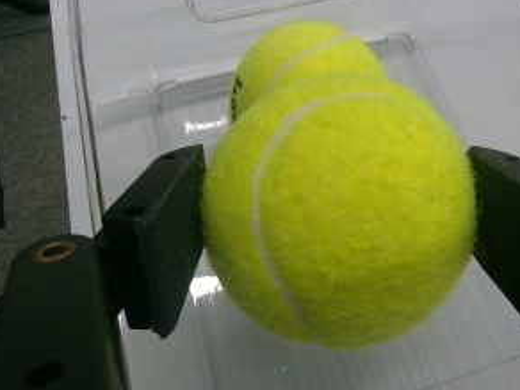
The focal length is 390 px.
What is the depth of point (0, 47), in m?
1.02
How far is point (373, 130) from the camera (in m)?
0.08
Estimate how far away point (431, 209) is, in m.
0.08
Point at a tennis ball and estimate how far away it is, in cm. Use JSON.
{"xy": [339, 195], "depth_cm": 8.0}
